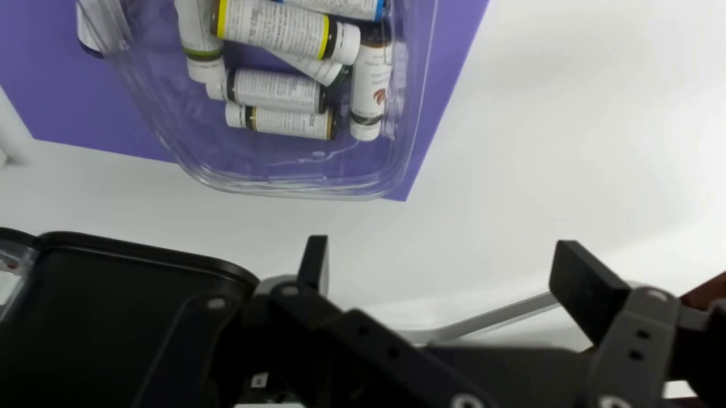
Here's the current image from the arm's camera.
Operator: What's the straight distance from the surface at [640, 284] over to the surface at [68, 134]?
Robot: 59.9 centimeters
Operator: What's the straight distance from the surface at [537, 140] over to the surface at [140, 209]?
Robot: 38.9 centimeters
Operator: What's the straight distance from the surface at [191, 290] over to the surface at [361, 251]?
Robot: 21.0 centimeters
